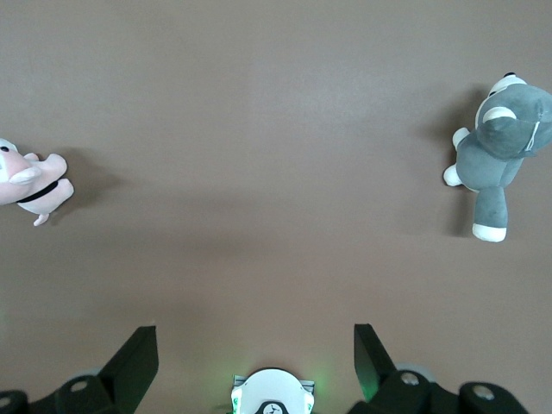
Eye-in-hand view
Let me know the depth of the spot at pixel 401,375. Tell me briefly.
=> Relative to the camera, the spot at pixel 401,375 sits at a depth of 10.6 cm.
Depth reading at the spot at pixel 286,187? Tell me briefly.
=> The distance from the camera to the spot at pixel 286,187 is 66.8 cm.
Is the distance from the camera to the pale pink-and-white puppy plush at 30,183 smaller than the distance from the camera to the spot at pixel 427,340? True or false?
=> True.
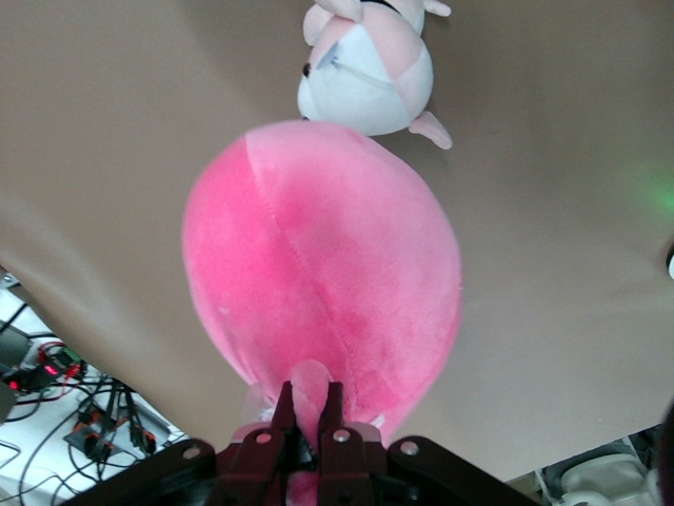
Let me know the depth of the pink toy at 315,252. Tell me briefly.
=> Relative to the camera, the pink toy at 315,252 sits at a depth of 17.3 cm.
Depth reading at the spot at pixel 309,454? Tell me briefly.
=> The distance from the camera to the spot at pixel 309,454 is 11.9 cm.
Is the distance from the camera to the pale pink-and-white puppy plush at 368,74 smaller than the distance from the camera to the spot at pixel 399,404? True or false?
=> False.
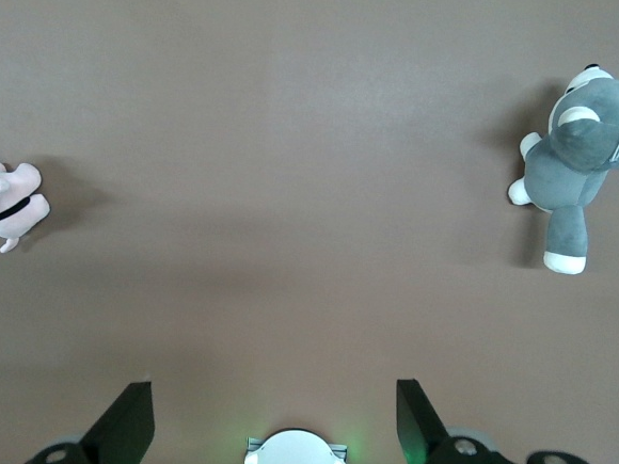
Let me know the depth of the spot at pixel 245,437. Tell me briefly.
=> Relative to the camera, the spot at pixel 245,437 sits at a depth of 75.3 cm.
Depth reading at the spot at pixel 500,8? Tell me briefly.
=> The distance from the camera to the spot at pixel 500,8 is 61.0 cm.
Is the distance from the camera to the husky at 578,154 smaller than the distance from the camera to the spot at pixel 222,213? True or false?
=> True.
